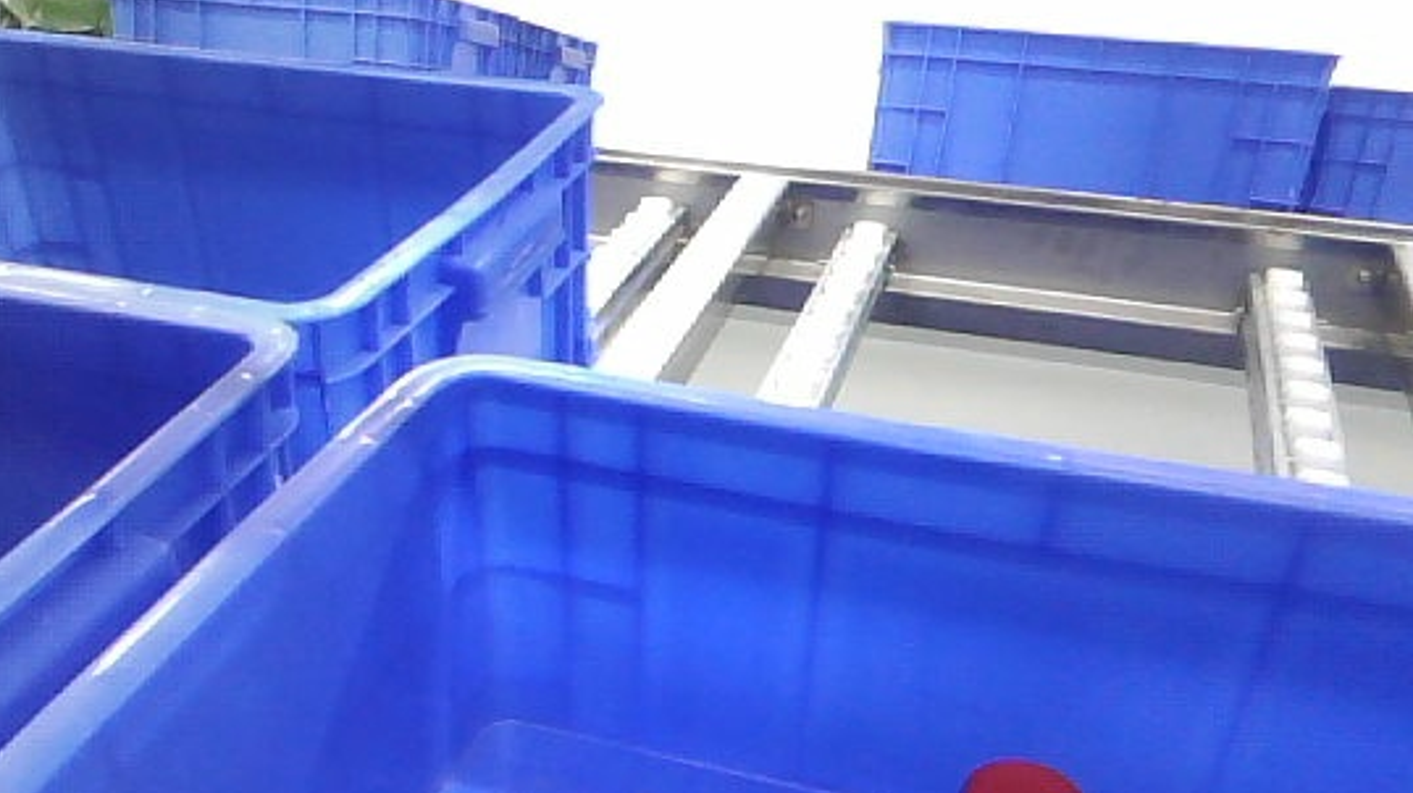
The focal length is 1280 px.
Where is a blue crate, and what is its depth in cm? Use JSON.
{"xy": [978, 103], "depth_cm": 110.1}
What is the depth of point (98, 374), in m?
0.47
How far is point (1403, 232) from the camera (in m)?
0.85
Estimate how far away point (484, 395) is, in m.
0.42
